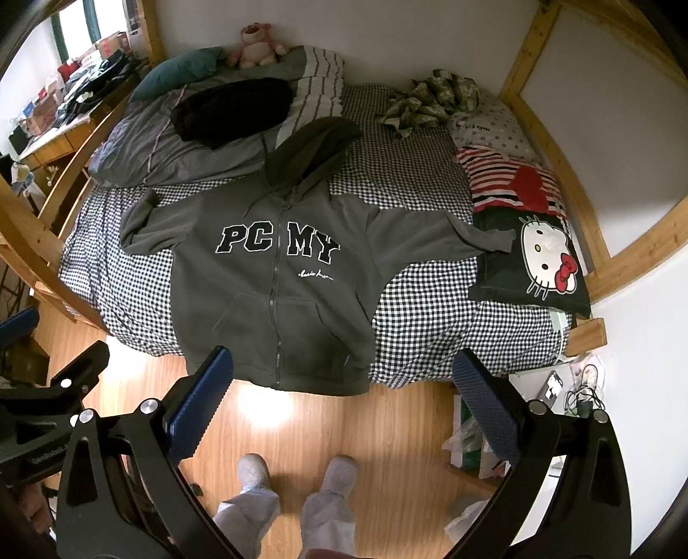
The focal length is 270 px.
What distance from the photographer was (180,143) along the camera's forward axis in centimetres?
62.9

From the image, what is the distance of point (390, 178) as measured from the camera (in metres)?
0.78

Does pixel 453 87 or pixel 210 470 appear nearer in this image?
pixel 210 470

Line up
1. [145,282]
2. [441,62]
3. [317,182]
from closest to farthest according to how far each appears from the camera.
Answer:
1. [145,282]
2. [317,182]
3. [441,62]

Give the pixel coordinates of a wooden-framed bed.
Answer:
(551, 144)

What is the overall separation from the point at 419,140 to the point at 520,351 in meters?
0.82

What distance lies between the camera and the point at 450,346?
60.1 cm

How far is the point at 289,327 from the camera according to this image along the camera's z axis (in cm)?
53.7

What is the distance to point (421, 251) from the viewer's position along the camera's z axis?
2.114 feet

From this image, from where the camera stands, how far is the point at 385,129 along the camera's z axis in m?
0.91

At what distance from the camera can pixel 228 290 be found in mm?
539

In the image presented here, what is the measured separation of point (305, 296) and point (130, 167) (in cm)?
75.4

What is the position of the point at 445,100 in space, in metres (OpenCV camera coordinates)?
(0.433, -0.782, 0.909)

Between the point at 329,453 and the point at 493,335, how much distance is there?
629 millimetres

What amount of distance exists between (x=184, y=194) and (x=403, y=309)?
69.3cm

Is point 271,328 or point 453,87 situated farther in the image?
point 453,87

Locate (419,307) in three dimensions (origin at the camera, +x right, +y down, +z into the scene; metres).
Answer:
(0.166, 0.066, 0.589)

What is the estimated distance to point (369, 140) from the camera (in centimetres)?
86.4
